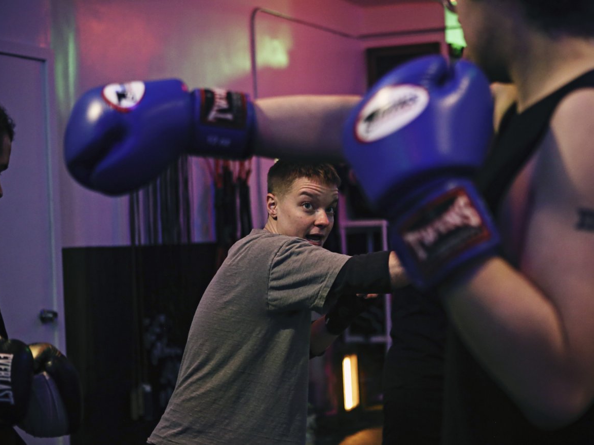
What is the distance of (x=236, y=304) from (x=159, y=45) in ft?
11.2

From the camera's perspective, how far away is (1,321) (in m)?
2.11

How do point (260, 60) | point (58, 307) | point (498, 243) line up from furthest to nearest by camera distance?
point (260, 60), point (58, 307), point (498, 243)

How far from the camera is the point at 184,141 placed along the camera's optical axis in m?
1.09

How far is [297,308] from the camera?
6.02 feet

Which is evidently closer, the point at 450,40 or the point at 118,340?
the point at 118,340

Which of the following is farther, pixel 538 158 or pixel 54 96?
pixel 54 96

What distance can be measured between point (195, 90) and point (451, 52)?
5.78m

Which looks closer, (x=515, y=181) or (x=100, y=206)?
(x=515, y=181)

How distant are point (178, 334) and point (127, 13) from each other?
86.1 inches

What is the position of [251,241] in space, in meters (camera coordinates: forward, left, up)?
(2.03, 0.14, -0.06)

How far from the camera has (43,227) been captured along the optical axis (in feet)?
13.2

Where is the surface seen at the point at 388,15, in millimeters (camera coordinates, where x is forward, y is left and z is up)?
(6954, -927, 2098)

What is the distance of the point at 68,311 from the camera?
4.17 m

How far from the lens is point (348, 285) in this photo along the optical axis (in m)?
1.67

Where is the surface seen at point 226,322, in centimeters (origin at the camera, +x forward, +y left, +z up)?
(195, 20, -28)

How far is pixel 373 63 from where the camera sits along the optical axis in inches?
273

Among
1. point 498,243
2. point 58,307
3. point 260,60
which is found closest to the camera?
point 498,243

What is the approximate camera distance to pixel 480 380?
3.37 feet

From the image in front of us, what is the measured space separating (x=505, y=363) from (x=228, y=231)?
4365mm

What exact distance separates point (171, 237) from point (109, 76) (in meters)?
1.13

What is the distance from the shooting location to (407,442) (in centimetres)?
234

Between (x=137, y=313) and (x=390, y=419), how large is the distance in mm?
2426
